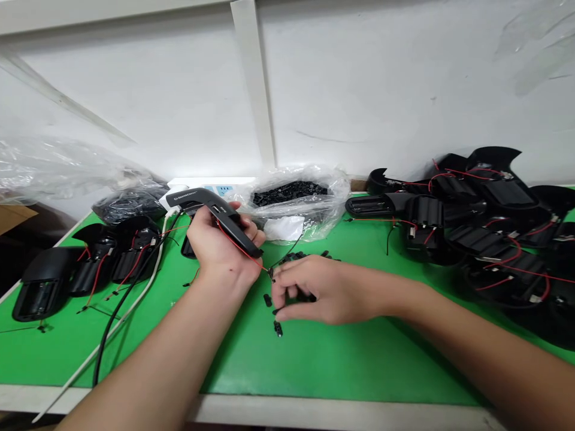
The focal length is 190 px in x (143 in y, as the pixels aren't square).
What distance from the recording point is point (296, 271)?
19.7cm

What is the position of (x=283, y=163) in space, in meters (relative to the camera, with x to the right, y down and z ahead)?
(-0.009, -0.136, 0.372)

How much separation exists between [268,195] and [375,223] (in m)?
0.206

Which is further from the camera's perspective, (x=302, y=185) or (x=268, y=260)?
(x=302, y=185)

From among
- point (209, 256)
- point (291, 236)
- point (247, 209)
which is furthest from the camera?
point (291, 236)

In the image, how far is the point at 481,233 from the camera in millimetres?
294

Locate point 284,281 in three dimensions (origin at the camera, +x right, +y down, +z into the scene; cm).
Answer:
(-0.3, 9.3, 20.2)

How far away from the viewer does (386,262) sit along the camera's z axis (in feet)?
0.957

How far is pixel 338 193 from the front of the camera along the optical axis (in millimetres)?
325

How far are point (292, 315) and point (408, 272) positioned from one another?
0.612 ft

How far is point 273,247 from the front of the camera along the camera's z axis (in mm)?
308

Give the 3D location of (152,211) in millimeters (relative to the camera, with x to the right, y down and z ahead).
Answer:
(-252, -11, 334)

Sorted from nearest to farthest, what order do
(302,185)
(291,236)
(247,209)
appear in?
(247,209) < (291,236) < (302,185)

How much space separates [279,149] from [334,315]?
0.334 meters

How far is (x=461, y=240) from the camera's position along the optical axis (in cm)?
28.7

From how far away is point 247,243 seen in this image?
194 mm

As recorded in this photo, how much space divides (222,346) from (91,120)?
0.464 m

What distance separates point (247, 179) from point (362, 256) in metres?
0.268

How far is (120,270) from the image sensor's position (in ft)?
0.877

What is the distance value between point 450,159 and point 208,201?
43.4 centimetres

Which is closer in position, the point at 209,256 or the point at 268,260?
the point at 209,256

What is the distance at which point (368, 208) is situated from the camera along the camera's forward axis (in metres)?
0.341
